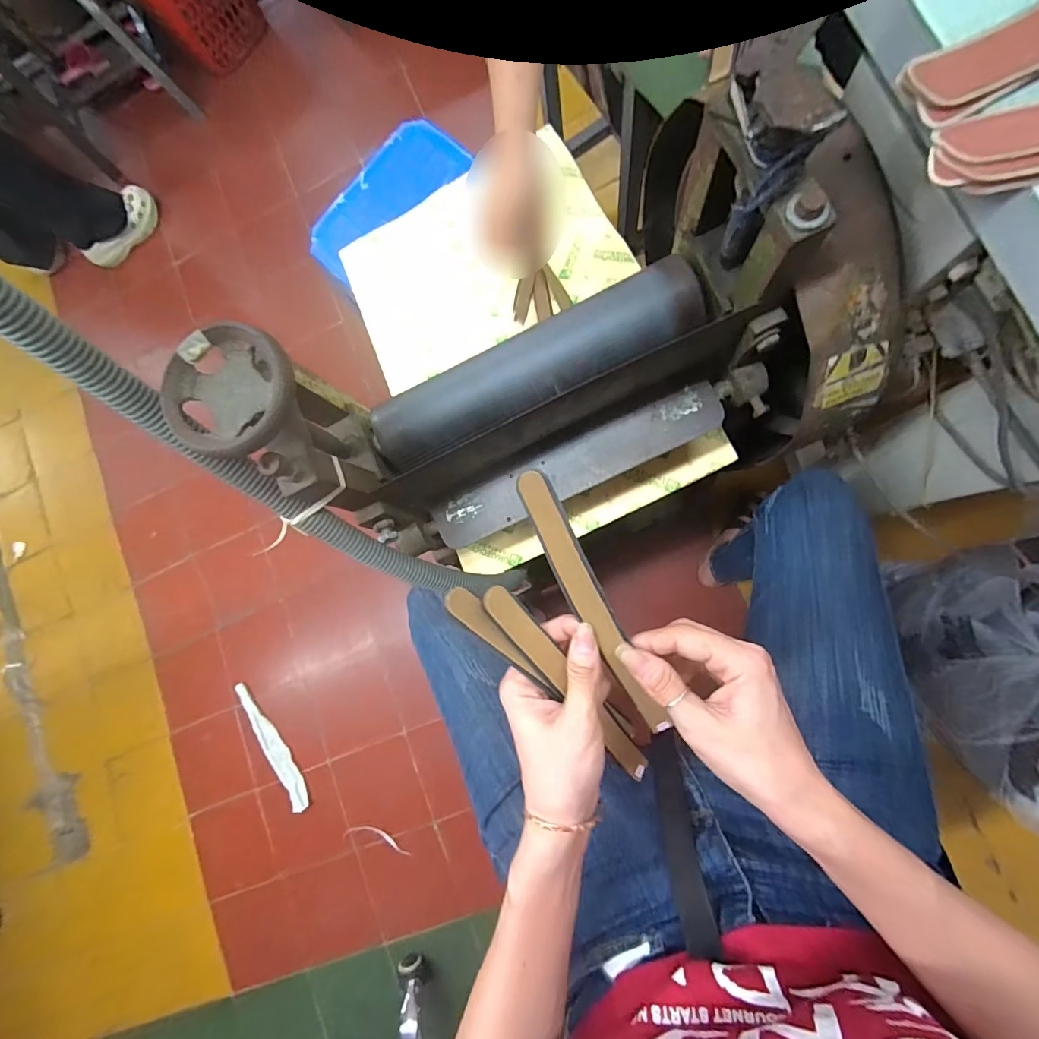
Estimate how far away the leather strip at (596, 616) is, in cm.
29.4
